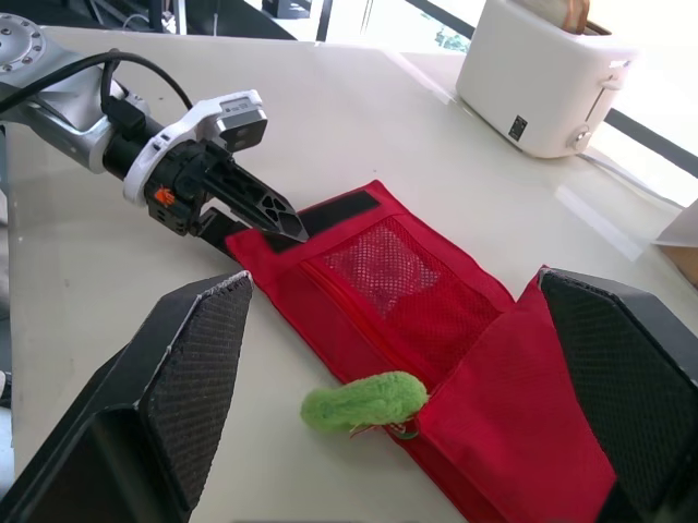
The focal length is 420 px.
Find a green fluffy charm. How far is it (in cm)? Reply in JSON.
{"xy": [386, 398], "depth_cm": 22.8}
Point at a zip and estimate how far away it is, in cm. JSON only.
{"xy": [328, 286], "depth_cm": 32.0}
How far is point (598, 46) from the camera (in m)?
0.499
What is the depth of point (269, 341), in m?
0.293
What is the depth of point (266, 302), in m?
0.316
